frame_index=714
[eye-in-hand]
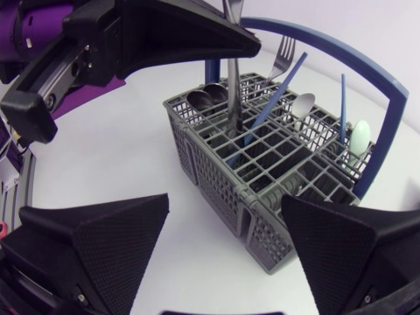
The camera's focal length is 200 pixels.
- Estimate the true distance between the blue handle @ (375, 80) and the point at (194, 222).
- approx. 243 millimetres
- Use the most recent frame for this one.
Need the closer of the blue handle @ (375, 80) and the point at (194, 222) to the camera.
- the blue handle @ (375, 80)
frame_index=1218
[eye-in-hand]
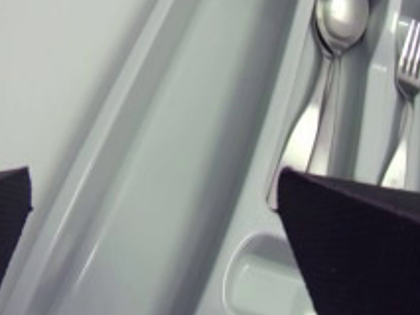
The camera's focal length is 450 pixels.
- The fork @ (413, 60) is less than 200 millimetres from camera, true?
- no
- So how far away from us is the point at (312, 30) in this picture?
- approx. 324 millimetres
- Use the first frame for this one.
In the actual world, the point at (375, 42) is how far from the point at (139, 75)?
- approx. 759 millimetres
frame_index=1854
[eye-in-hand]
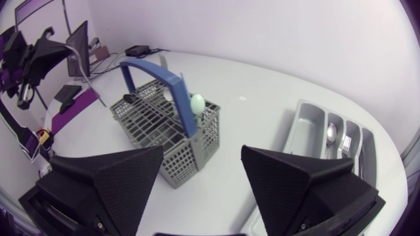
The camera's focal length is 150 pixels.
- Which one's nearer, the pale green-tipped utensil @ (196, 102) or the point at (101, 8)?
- the pale green-tipped utensil @ (196, 102)
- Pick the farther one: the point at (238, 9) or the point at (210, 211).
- the point at (238, 9)
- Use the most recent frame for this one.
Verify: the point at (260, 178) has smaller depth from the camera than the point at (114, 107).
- yes
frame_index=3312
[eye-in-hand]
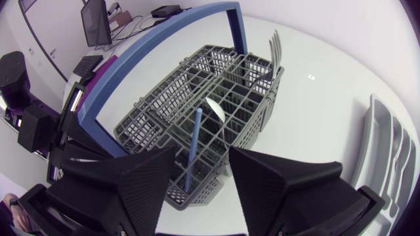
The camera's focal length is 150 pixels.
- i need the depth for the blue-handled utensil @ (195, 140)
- approx. 122 millimetres
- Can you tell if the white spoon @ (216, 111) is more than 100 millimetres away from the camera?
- yes
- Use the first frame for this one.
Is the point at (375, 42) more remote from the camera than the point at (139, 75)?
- no
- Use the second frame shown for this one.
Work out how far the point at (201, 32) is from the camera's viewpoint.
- approx. 319 millimetres
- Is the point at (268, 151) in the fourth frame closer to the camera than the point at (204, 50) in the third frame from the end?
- yes
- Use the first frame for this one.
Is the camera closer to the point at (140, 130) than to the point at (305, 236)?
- no
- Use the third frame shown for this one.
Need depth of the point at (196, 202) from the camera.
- approx. 242 millimetres
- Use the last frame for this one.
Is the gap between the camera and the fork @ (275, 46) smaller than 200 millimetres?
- yes
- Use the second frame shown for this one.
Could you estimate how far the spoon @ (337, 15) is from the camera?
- approx. 315 millimetres
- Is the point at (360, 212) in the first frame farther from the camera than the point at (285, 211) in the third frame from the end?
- no
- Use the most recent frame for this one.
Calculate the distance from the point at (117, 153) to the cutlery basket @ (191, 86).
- approx. 130 millimetres
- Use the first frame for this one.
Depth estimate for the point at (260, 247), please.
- approx. 173 millimetres
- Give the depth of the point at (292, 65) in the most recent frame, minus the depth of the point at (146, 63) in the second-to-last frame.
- 139 millimetres
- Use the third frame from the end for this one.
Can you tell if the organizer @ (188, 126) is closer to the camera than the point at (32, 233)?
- no
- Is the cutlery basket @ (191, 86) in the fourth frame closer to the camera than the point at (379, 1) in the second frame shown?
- yes
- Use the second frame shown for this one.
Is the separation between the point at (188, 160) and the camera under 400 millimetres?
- yes
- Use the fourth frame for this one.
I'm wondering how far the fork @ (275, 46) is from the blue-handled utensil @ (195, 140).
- approx. 105 millimetres
